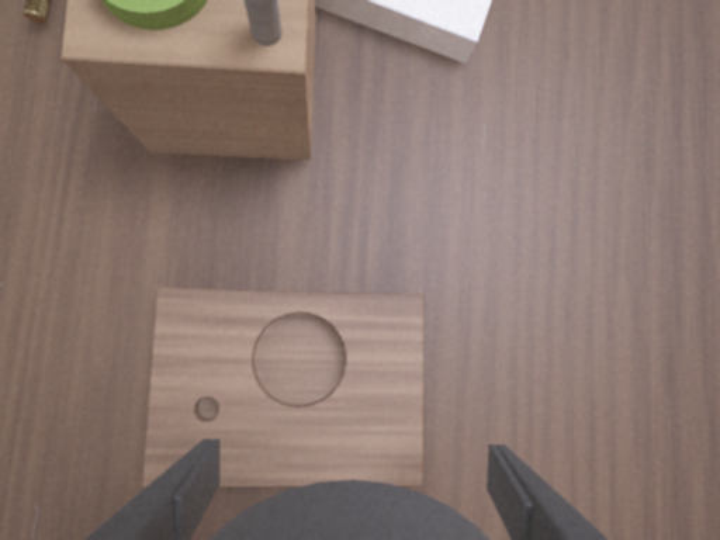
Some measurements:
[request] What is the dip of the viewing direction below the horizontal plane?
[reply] 81 deg.
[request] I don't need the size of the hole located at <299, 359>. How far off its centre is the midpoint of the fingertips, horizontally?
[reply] 32 millimetres.
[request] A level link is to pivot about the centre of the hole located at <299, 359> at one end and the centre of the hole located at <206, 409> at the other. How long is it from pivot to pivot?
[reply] 36 millimetres.
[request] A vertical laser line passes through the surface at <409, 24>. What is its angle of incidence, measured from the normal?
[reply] 89 deg.
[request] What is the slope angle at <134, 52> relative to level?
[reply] 0 deg.
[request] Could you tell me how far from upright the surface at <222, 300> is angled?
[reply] 90 deg.
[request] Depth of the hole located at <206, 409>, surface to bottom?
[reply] 6 millimetres.
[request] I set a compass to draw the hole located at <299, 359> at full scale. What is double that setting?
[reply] 34 millimetres.
